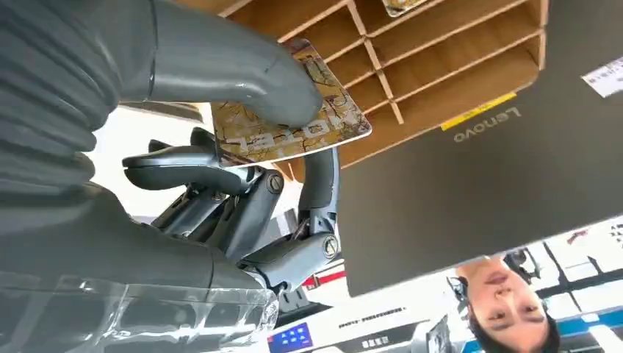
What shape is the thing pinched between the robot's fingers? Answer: A flat rectangle with rounded corners
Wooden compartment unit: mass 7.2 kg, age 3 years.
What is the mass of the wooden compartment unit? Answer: 7.2 kg
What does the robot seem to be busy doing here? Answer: It seems to be handling a flat card next to a wooden unit with compartments, perhaps to sort it.
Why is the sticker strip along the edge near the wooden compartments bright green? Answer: It isn't green; that strip is yellow.
I'm wondering how far the spot at (383, 189) is from the laptop near (471, 169). Round it. Answer: 4 inches
